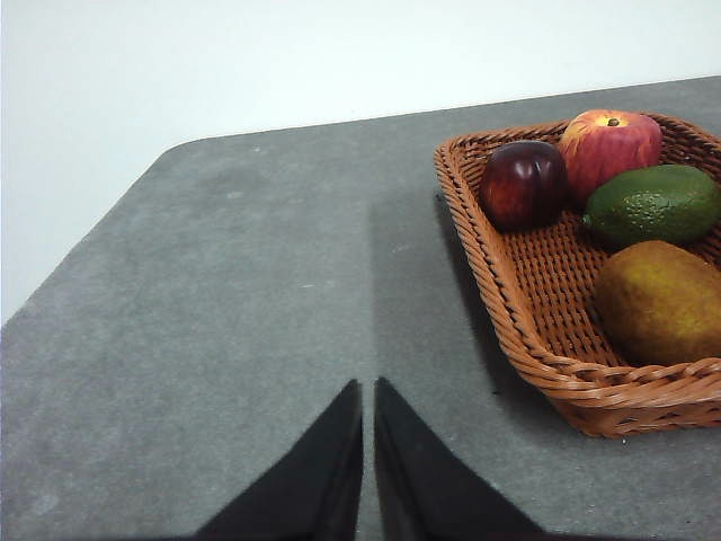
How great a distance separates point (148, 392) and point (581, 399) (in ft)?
0.779

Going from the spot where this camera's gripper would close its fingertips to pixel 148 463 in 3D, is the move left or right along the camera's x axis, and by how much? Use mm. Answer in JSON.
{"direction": "left", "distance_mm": 112}

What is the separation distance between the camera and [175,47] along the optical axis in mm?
656

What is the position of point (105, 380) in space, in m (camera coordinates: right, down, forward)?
(-0.162, 0.067, 0.316)

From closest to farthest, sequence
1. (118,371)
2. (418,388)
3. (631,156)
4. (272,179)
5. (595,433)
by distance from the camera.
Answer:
1. (595,433)
2. (418,388)
3. (118,371)
4. (631,156)
5. (272,179)

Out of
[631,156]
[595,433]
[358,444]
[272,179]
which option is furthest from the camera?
[272,179]

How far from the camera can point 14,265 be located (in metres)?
0.813

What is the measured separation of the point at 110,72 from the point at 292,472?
28.79 inches

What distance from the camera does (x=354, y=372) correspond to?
29.7 centimetres

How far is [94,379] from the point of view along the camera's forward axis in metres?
0.317

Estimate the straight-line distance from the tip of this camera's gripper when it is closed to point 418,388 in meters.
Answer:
0.163

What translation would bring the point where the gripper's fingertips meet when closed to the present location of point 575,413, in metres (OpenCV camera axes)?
(0.090, 0.033, 0.104)

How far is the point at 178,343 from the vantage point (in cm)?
33.8

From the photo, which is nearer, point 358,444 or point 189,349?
point 358,444

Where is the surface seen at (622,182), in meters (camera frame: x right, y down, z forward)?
(0.162, -0.057, 0.329)

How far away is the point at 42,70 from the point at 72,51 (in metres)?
0.051

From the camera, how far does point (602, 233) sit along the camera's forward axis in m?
0.338

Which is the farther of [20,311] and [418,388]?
[20,311]

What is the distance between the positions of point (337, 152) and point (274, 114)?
14.6cm

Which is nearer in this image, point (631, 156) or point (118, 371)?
point (118, 371)

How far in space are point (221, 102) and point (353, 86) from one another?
0.588ft

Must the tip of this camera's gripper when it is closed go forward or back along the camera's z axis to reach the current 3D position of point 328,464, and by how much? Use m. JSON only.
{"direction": "back", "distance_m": 0.039}

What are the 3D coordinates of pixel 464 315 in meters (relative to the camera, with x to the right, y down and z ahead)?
(0.062, 0.028, 0.329)

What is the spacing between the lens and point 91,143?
0.718 meters

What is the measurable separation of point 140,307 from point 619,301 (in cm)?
31.8

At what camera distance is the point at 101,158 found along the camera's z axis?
0.729m

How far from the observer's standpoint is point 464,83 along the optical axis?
2.277 feet
